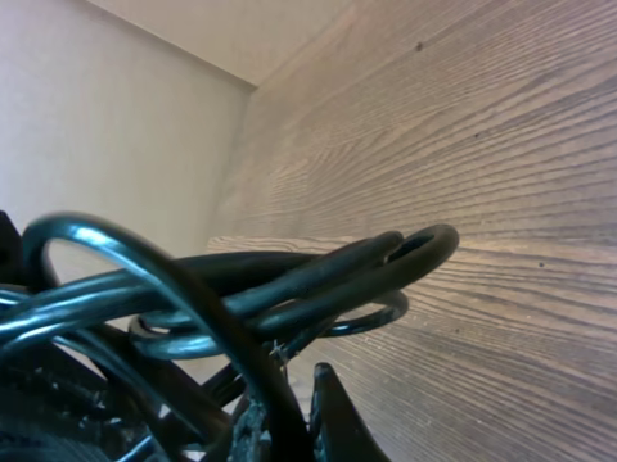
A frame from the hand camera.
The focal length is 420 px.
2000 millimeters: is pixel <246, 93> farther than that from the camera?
No
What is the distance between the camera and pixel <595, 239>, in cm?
23 centimeters
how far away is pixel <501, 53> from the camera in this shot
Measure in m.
0.33 meters
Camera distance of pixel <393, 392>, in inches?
13 inches
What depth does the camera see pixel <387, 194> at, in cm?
41 centimeters
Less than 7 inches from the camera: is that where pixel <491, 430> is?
No
